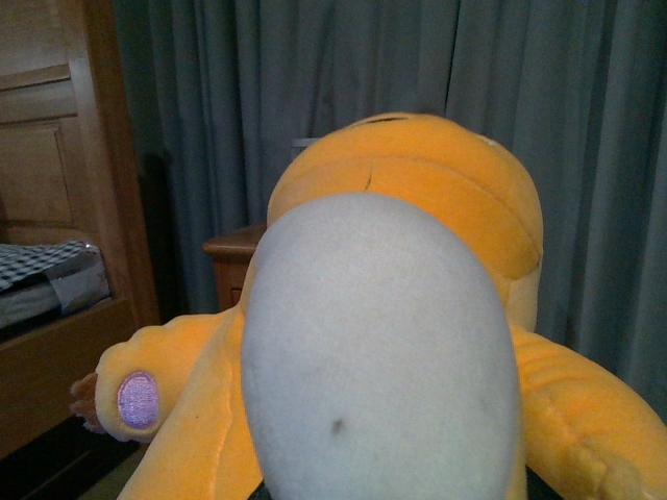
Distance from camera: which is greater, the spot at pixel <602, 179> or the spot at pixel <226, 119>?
The spot at pixel <226, 119>.
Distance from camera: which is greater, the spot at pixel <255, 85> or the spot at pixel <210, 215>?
The spot at pixel <210, 215>.
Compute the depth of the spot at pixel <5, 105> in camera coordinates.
84.5 cm.
